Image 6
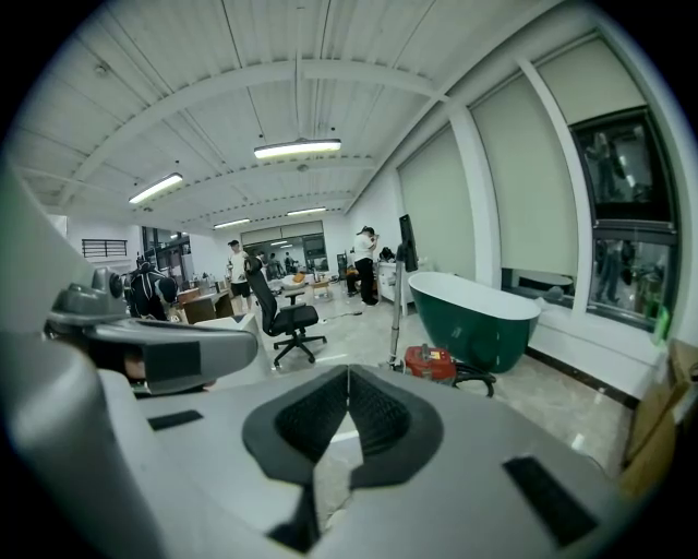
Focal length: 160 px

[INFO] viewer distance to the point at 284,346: 1.86 metres
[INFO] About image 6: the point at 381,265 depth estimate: 2.80 metres
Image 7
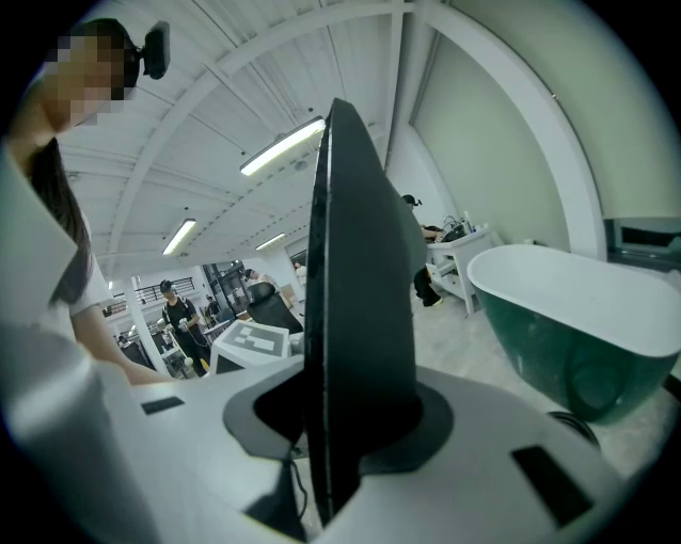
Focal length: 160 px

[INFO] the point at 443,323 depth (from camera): 1.47 metres
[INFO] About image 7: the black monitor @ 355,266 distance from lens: 0.06 metres
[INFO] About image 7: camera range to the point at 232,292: 4.75 metres
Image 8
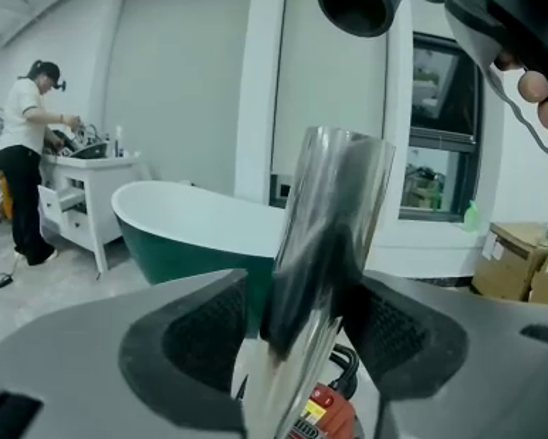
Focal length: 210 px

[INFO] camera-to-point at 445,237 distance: 1.25 metres
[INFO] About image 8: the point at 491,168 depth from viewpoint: 1.07 metres
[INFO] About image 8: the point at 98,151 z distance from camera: 1.25 metres
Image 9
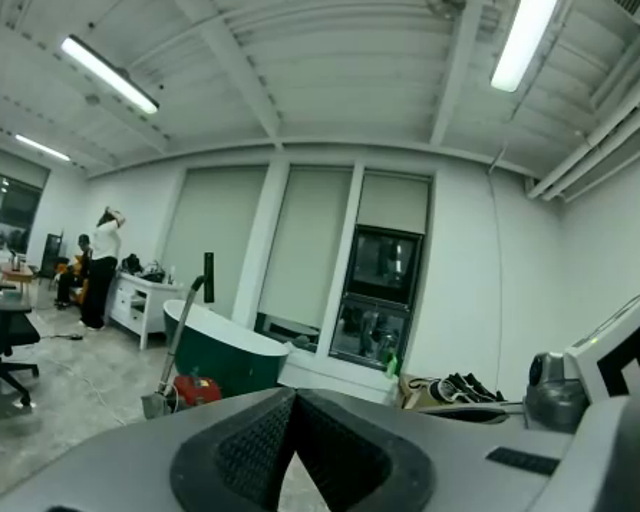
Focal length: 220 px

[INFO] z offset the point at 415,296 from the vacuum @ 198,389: 1.24 metres
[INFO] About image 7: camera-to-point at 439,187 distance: 1.84 metres
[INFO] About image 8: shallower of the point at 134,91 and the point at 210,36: the point at 210,36
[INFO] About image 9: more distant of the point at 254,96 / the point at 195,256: the point at 195,256
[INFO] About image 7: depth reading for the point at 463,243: 1.28 metres
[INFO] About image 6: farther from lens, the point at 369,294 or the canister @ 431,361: the point at 369,294
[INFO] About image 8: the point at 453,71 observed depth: 1.03 metres
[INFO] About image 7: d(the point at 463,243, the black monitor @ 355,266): 1.69 metres
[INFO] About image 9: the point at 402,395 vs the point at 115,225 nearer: the point at 402,395
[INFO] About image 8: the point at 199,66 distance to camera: 1.34 metres
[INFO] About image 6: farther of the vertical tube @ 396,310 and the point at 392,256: the point at 392,256
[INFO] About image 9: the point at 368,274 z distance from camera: 2.25 metres
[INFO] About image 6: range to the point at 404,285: 2.25 metres
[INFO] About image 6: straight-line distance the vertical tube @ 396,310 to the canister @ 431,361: 0.34 metres
